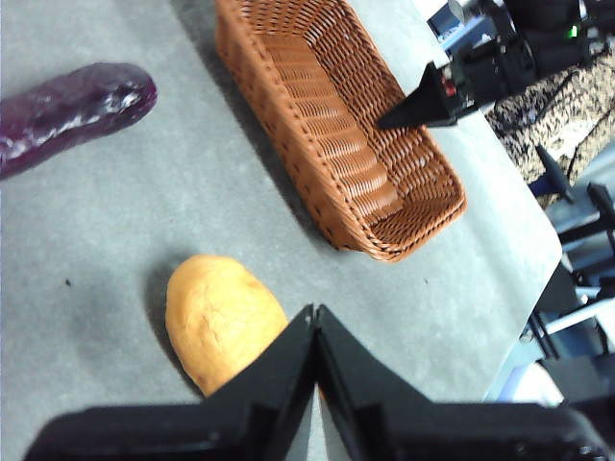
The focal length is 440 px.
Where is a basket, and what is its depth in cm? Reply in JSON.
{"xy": [336, 126], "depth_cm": 46.6}
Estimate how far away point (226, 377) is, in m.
0.224
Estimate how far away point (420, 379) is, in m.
0.389
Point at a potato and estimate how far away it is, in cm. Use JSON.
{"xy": [222, 318], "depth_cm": 22.8}
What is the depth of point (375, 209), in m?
0.442
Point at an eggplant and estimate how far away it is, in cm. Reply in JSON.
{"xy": [72, 115], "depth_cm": 24.9}
